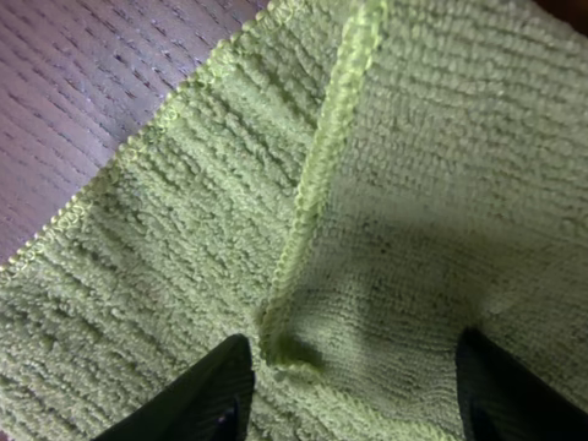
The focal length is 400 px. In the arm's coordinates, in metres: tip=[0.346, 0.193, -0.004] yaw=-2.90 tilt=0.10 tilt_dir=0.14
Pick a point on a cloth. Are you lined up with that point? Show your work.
Cloth: pixel (408, 177)
Where the gripper would land: (347, 351)
Error right in the picture ≈ 0.011 m
Error up in the picture ≈ 0.047 m
Picture right, in the arm's axes = (cos(yaw), sin(yaw)) = (cos(-2.90), sin(-2.90)) = (-0.971, -0.239)
Picture up, in the arm's axes = (-sin(yaw), cos(yaw)) = (0.239, -0.971)
Move = error right * picture right + error up * picture up = 0.011 * (-0.971, -0.239) + 0.047 * (0.239, -0.971) = (0.001, -0.048) m
Target = tip + move = (0.346, 0.193) + (0.001, -0.048) = (0.347, 0.145) m
Length of the move = sqrt(0.001^2 + (-0.048)^2) = 0.048 m
Lined up (within 0.02 m)? 0.048 >= 0.02, so no
